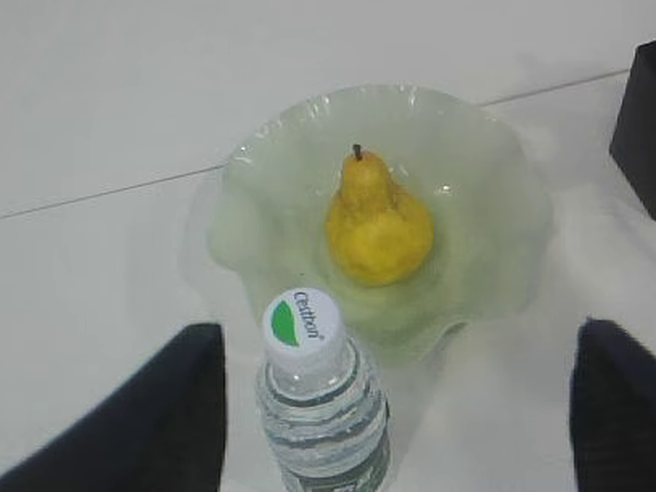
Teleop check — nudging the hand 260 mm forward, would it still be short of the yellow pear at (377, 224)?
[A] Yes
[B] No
A

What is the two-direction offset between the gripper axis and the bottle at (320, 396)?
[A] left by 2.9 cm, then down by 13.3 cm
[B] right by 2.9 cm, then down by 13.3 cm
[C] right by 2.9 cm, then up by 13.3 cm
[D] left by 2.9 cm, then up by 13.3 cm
A

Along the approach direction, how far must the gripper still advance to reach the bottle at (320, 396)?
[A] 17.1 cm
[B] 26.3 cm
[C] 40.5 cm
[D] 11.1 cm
A

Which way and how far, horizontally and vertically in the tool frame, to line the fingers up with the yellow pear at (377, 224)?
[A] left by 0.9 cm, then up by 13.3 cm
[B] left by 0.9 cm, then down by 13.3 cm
B

